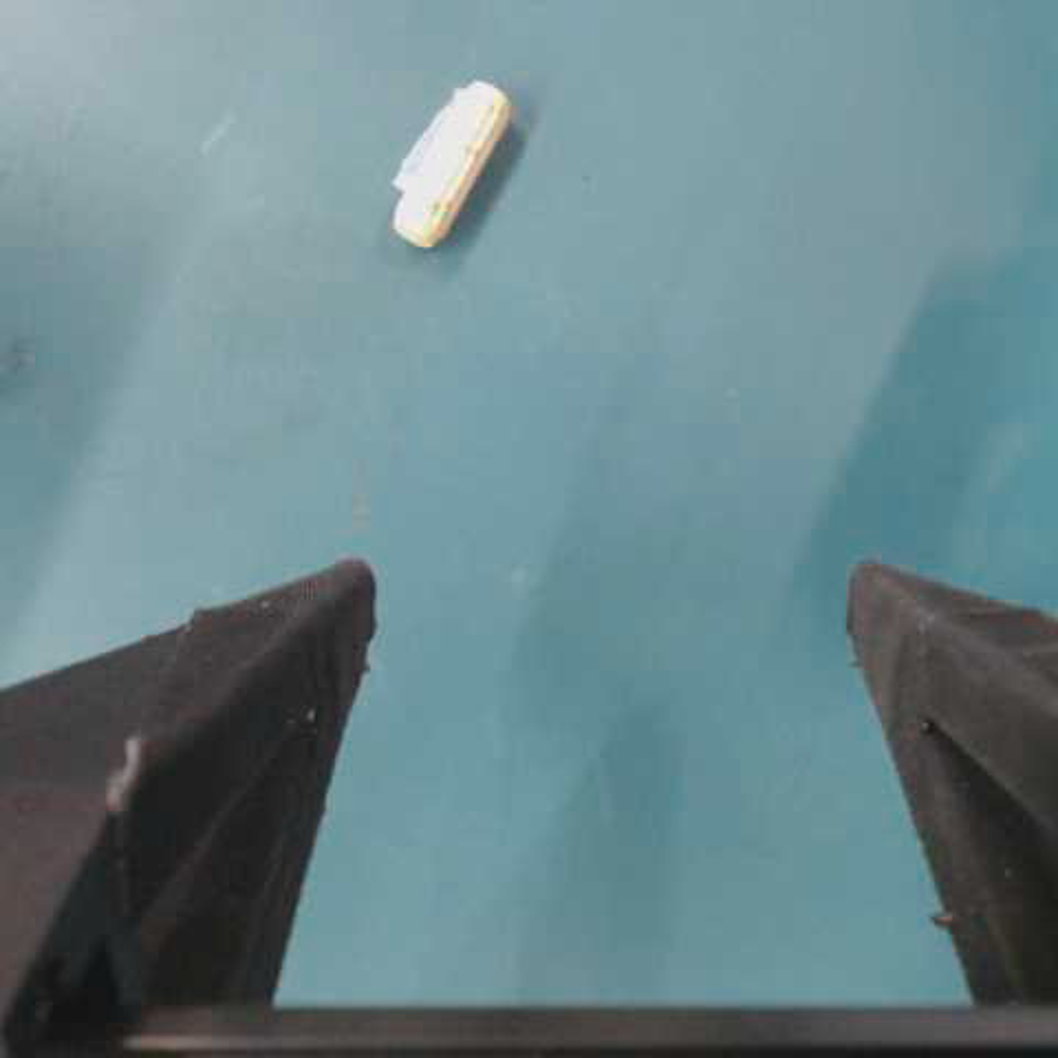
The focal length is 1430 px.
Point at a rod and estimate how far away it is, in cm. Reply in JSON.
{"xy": [448, 164], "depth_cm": 19.6}
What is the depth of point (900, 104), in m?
0.210
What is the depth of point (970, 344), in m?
0.208
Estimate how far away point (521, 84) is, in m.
0.205
